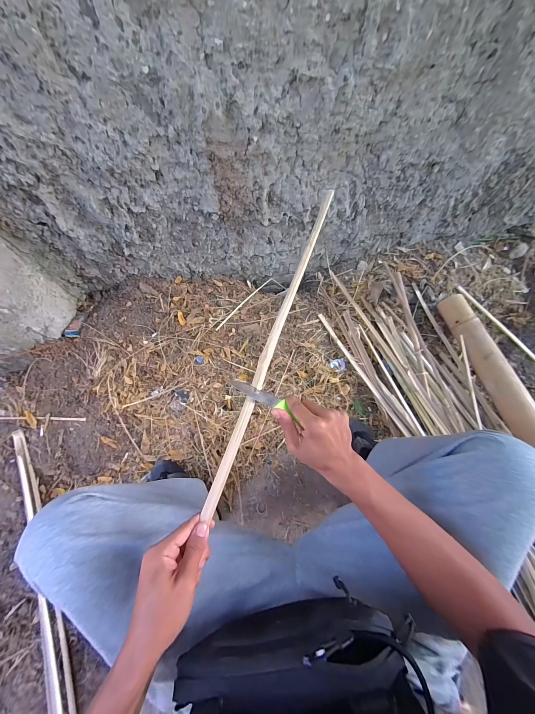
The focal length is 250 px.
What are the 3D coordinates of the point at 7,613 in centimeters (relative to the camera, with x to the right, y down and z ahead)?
(-67.6, 66.6, 65.1)

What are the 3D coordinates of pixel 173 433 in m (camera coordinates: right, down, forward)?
(-0.306, 0.249, 0.815)

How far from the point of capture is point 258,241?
86.6cm

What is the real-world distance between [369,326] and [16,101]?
1.025m

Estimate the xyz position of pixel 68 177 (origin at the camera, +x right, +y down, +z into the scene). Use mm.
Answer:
(-497, -447, 625)

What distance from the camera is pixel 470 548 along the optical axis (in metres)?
0.321

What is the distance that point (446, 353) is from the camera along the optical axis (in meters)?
0.856

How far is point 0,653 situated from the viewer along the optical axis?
2.048ft

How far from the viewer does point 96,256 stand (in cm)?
82.2

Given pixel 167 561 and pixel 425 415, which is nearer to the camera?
pixel 167 561

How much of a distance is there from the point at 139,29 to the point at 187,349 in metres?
0.702

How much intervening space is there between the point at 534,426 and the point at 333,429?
2.370 ft

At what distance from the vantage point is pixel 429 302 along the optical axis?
0.895 meters

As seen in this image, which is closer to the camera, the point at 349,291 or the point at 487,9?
the point at 487,9

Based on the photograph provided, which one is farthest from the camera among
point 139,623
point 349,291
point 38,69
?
point 349,291

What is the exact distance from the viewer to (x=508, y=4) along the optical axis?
1.544 ft

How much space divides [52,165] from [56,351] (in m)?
0.532

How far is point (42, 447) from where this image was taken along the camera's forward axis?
0.796 metres

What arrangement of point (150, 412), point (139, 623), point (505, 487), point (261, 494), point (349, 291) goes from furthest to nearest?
point (349, 291) → point (150, 412) → point (261, 494) → point (505, 487) → point (139, 623)

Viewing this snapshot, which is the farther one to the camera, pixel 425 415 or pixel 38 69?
pixel 425 415

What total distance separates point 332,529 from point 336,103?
87.8 centimetres

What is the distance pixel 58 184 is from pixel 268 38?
580mm

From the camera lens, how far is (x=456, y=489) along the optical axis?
347mm
